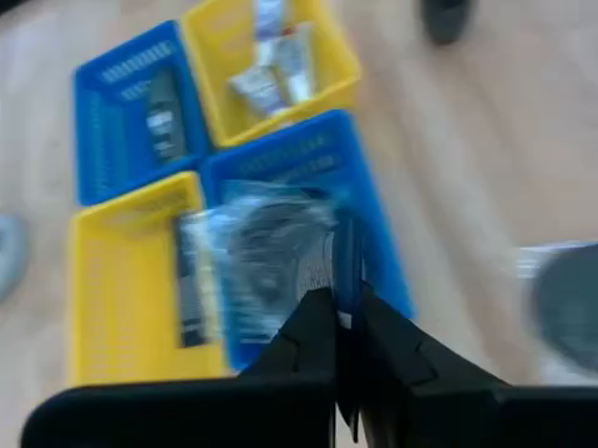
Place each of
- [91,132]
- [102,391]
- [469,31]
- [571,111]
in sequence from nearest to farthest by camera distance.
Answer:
[102,391], [571,111], [469,31], [91,132]

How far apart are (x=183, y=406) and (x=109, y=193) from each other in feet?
1.03

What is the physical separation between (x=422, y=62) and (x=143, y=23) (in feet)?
1.07

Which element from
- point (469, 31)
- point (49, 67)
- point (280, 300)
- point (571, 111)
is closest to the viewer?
point (280, 300)

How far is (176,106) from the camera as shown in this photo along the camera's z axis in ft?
1.15

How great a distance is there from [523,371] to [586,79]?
0.699 feet

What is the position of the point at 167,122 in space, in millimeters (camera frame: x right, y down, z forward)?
(-113, -87, 349)

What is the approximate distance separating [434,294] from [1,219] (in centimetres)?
40.3

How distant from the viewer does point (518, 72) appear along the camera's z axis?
30.6 cm

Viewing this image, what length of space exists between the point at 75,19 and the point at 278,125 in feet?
1.29

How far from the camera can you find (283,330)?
0.08 meters

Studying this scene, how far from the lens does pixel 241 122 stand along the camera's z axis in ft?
1.16

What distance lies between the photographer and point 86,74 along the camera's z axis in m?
0.38

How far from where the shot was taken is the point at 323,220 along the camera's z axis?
0.26 m

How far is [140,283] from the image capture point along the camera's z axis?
0.35 metres

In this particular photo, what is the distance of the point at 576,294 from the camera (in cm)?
24.0

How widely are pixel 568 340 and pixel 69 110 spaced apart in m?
0.51

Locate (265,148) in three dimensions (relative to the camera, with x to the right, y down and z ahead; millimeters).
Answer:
(-24, -54, 291)

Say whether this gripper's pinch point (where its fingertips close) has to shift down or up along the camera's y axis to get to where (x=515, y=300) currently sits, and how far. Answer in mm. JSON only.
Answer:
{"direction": "down", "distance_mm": 29}

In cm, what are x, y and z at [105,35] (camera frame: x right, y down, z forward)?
(-23.1, -22.5, 48.1)

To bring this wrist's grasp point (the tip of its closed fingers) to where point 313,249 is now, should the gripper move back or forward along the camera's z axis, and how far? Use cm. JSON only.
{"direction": "forward", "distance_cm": 13.6}

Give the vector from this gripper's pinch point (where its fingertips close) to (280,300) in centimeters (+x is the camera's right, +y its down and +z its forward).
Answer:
(-2.2, 2.4, 12.6)

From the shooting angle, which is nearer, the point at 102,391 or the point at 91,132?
the point at 102,391

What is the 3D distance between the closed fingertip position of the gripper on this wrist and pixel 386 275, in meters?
0.13

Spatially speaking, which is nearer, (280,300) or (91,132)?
(280,300)

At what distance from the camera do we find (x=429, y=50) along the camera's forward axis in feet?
1.11

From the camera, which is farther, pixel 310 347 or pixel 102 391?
pixel 310 347
